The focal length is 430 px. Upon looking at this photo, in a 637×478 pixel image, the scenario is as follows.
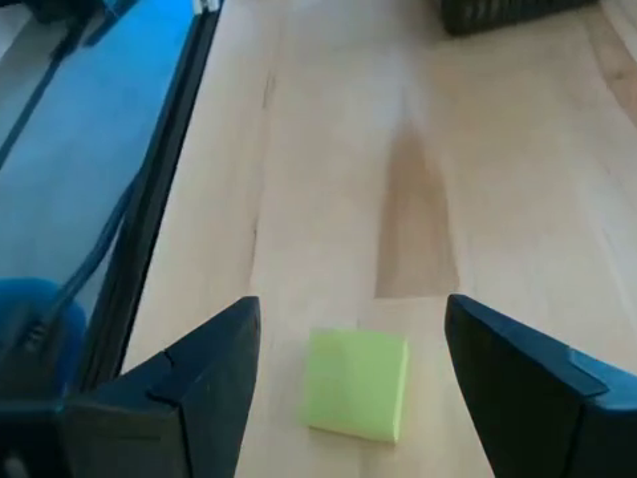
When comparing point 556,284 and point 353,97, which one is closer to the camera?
point 556,284

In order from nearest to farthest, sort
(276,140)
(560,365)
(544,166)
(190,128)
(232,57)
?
(560,365)
(544,166)
(276,140)
(190,128)
(232,57)

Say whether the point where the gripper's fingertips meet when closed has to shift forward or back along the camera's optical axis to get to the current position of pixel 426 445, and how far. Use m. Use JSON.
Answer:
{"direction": "forward", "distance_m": 0.026}

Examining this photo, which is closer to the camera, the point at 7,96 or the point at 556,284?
the point at 556,284

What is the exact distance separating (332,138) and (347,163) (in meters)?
0.02

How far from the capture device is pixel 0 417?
3.6 cm

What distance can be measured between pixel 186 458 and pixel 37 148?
6.748 feet

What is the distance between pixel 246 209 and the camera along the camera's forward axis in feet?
0.67

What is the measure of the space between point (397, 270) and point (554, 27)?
0.539 ft

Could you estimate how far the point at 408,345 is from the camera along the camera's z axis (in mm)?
153

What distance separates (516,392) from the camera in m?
0.07

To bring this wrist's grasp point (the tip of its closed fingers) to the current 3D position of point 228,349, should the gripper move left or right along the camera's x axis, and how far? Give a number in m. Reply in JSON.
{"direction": "left", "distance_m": 0.027}

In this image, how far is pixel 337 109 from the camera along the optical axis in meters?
0.23

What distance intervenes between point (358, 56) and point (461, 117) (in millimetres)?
79

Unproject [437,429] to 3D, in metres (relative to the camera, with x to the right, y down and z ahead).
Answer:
(0.038, 0.061, 0.136)

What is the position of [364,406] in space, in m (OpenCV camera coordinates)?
(0.014, 0.053, 0.135)

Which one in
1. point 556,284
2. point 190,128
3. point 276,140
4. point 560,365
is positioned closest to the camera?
point 560,365

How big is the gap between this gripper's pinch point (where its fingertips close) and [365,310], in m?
0.06

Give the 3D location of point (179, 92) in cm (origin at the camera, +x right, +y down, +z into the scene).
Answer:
(-8.8, -9.3, 27.2)

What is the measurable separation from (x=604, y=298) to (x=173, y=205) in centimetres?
19.0

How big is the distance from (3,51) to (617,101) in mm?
2968

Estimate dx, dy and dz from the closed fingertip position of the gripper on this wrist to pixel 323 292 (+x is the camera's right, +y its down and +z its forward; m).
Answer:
(-0.009, 0.003, 0.063)

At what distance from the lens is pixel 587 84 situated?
0.653ft

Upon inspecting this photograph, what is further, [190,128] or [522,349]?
[190,128]

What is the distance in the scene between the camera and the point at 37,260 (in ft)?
4.52

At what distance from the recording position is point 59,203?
59.21 inches

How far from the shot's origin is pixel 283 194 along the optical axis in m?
0.20
